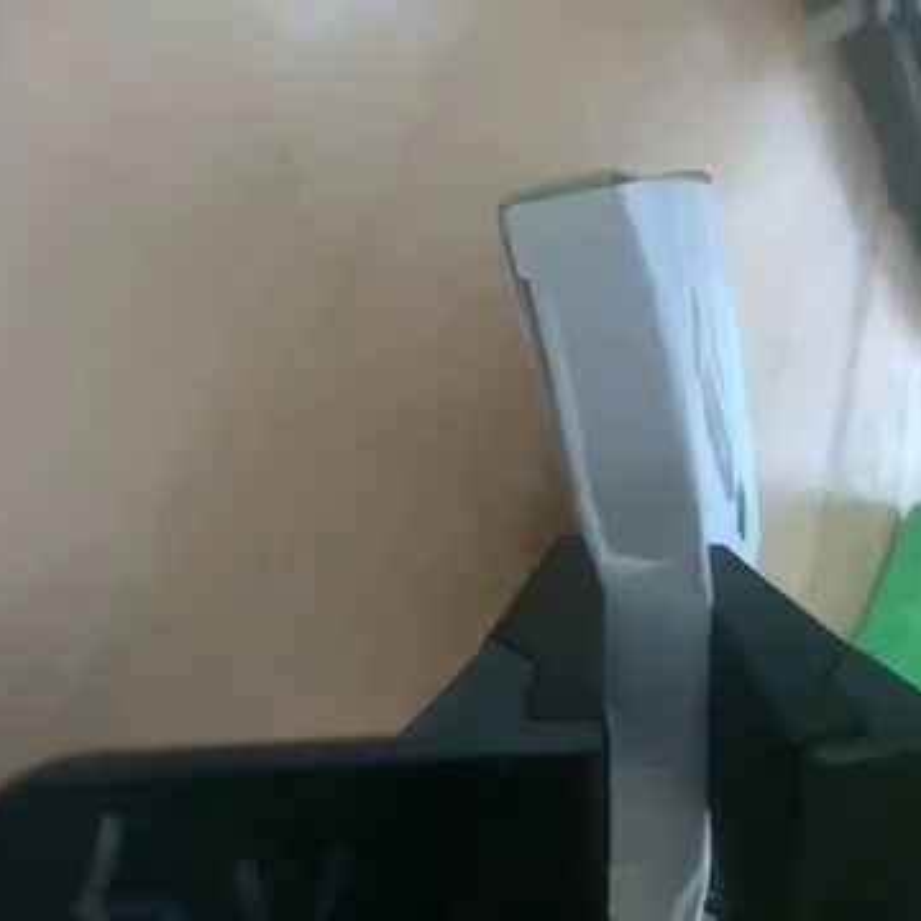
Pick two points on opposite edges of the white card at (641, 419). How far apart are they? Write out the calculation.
Physical size ≈ 6.3 cm
Endpoints: (604, 181), (711, 853)
Size in the image = sqrt((711 - 604)^2 + (853 - 181)^2) = 680 px
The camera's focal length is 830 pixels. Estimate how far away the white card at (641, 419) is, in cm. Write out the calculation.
Distance = focal length * physical size / size in the image = 830 * 6.3 / 680 = 7.7 cm
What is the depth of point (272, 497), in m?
0.12
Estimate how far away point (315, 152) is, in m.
0.13
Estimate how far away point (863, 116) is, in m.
0.35
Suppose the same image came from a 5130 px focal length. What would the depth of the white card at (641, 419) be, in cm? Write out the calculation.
Distance = focal length * physical size / size in the image = 5130 * 6.3 / 680 = 47.5 cm
